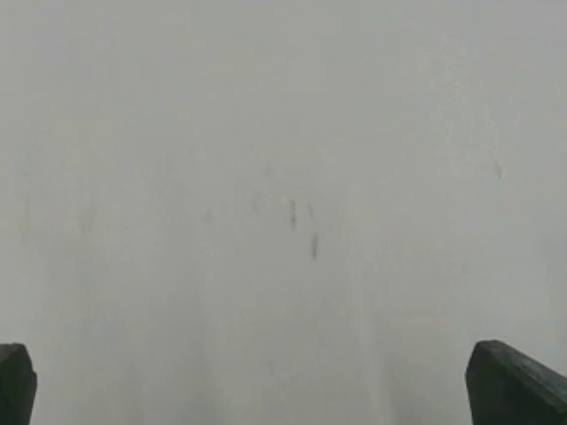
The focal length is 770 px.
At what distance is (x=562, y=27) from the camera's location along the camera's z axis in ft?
1.237

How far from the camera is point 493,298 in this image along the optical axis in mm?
296

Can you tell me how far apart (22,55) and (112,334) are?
0.454 ft

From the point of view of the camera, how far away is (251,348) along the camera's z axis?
10.85 inches

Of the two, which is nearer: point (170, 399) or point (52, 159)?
point (170, 399)

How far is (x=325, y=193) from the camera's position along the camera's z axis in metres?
0.313

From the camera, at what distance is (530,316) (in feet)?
0.962

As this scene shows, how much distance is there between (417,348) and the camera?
282mm

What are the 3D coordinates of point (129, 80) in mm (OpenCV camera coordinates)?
(-67, -57, 333)

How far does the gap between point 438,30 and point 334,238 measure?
0.416 feet

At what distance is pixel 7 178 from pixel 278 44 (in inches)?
5.28

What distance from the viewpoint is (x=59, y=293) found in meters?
0.279

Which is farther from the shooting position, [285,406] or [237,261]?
[237,261]

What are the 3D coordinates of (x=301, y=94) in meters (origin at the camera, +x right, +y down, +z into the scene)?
(0.007, -0.051, 0.338)

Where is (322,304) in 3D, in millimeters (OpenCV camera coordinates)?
(14, 35, 288)

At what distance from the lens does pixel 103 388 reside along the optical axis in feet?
0.859

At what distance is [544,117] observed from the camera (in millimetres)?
346

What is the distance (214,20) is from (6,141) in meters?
0.111

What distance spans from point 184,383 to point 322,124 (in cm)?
12.8

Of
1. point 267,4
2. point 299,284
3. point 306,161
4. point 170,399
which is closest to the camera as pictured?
point 170,399

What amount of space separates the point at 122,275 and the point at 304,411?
8.5 centimetres

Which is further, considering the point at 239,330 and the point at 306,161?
the point at 306,161

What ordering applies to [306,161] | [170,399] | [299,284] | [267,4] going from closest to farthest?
[170,399], [299,284], [306,161], [267,4]
